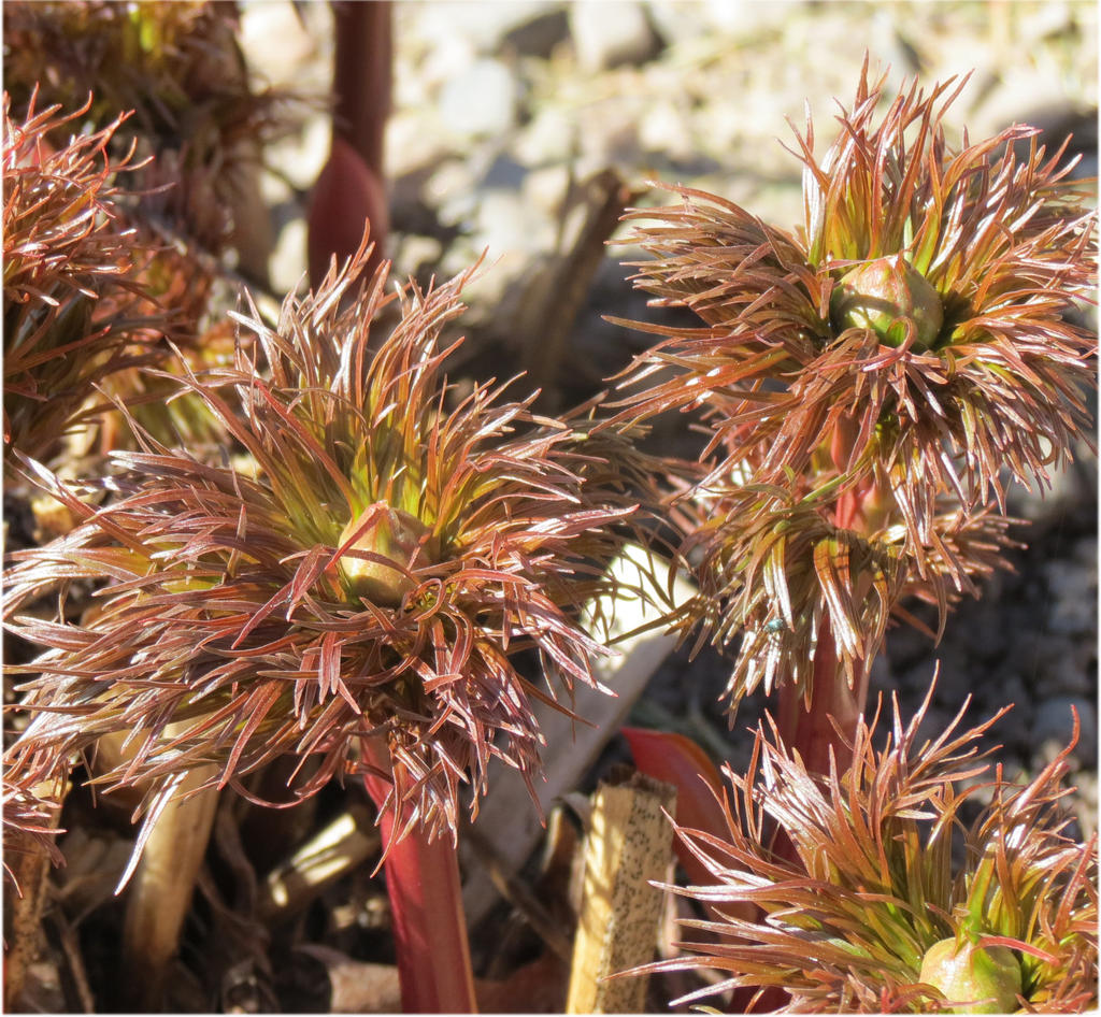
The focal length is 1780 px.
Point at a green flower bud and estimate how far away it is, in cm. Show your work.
Position in the image: (888, 302)
Opposite edges: (834, 286), (943, 318)
Apparent size = sqrt((943 - 834)^2 + (318 - 286)^2) = 114 px
True size: about 1.4 cm
Distance = focal length * true size / apparent size = 1780 * 1.4 / 114 = 21.9 cm
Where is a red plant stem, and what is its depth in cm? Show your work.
Position in the image: (824, 708)
Opposite edges: (814, 773), (828, 618)
Apparent size = sqrt((828 - 814)^2 + (773 - 618)^2) = 156 px
True size: about 2.1 cm
Distance = focal length * true size / apparent size = 1780 * 2.1 / 156 = 24.0 cm
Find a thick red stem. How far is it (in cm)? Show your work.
Position in the image: (425, 913)
Opposite edges: (372, 739), (449, 1012)
Apparent size = sqrt((449 - 372)^2 + (1012 - 739)^2) = 284 px
True size: about 3.8 cm
Distance = focal length * true size / apparent size = 1780 * 3.8 / 284 = 23.8 cm
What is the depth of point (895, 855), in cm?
21.4
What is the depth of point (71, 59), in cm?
30.3
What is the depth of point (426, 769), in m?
0.20
